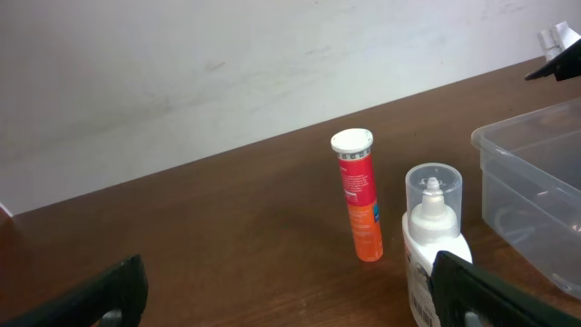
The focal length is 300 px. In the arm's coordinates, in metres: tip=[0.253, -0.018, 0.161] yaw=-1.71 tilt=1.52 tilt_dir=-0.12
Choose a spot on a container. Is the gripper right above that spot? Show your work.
Container: at (529, 144)
Spot straight below the gripper: below the picture
Offset right in the picture ≈ 0.213 m
Offset up in the picture ≈ 0.191 m
Picture right, in the arm's axes = (cos(yaw), sin(yaw)) = (cos(-1.71), sin(-1.71)) = (-0.139, -0.990)
Picture up, in the arm's axes = (-sin(yaw), cos(yaw)) = (0.990, -0.139)
Move = offset right × picture right + offset up × picture up = 0.213 × (-0.139, -0.990) + 0.191 × (0.990, -0.139) = (0.159, -0.237) m
New position = tip + move = (0.253, -0.018) + (0.159, -0.237) = (0.412, -0.255) m
Distance to move = √(0.159² + (-0.237)²) = 0.285 m
Lined up (within 0.02 m)? 0.285 ≥ 0.02, so no
